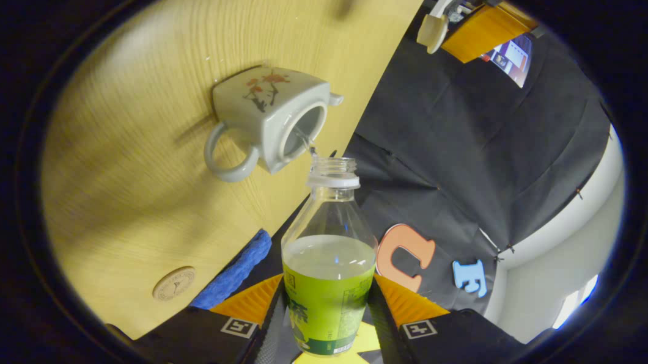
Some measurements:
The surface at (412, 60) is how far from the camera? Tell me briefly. Approximately 73.9 cm.
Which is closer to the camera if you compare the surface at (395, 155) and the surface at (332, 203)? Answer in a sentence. That's the surface at (332, 203).
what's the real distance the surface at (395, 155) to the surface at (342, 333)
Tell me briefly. Approximately 97.1 cm.
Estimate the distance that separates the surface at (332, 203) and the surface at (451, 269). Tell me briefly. Straight line: 101.5 cm.
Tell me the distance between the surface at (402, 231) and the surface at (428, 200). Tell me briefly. Somewhere around 27.2 cm.
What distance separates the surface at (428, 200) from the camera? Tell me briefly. Approximately 88.1 cm.
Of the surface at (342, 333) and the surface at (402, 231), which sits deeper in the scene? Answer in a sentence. The surface at (402, 231) is the farther one.
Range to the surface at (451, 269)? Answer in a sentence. It's roughly 74.0 cm from the lens.
